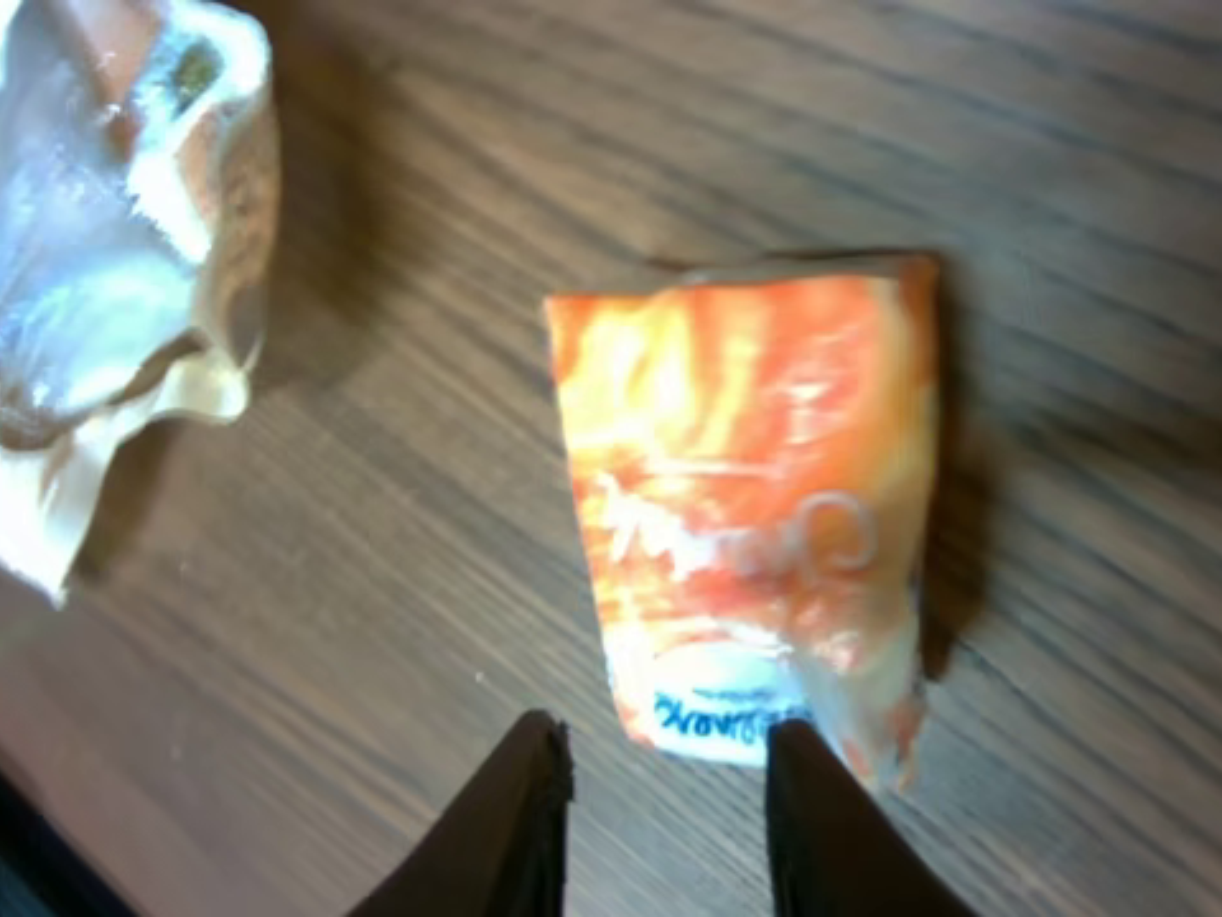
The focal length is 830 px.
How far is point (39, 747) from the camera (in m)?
0.34
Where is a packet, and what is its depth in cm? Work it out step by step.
Position in the image: (749, 380)
Opposite edges: (740, 271), (740, 762)
Size in pixels = 762 − 271 = 491 px
True size ≈ 7.1 cm
Distance from the camera = focal length × true size / size in pixels = 830 × 7.1 / 491 = 12.0 cm
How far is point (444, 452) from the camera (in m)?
0.17
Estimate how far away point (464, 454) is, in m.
0.17
